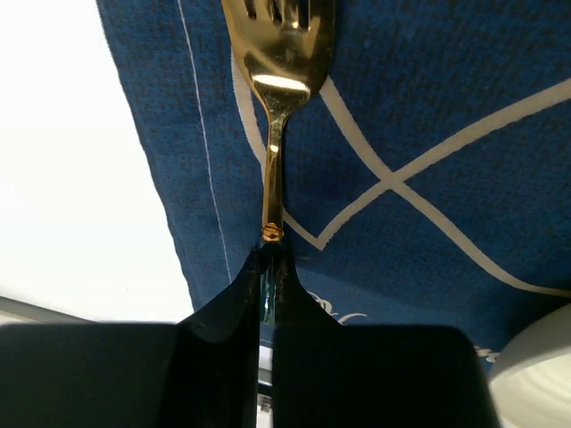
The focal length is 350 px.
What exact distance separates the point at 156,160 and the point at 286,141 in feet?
0.16

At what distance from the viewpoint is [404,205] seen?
0.11 metres

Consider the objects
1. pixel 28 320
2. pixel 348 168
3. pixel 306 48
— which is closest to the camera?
pixel 306 48

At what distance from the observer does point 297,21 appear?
0.07 meters

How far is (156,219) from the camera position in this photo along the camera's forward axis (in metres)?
0.15

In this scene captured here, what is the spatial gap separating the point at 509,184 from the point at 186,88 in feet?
0.29

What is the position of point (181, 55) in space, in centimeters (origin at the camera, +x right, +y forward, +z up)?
(-2.6, 8.6, 4.0)

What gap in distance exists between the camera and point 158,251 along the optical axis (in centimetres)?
18.0

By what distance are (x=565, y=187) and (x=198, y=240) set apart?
0.13 meters

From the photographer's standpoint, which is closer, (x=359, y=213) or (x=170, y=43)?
(x=170, y=43)

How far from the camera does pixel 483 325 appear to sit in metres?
0.15

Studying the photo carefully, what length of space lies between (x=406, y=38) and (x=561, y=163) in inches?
1.96

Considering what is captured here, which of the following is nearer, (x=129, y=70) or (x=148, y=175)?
(x=129, y=70)

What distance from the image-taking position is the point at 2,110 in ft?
0.40

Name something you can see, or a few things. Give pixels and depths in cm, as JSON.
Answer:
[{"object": "fork", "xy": [277, 80], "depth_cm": 8.2}, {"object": "placemat", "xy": [419, 98], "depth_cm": 8.0}, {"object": "dinner table", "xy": [80, 178], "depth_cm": 14.4}]

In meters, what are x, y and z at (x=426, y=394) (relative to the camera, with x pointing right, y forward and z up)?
(0.012, 0.030, -0.015)

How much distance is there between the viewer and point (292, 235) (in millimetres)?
136

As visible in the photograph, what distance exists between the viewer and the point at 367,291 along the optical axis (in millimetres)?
154
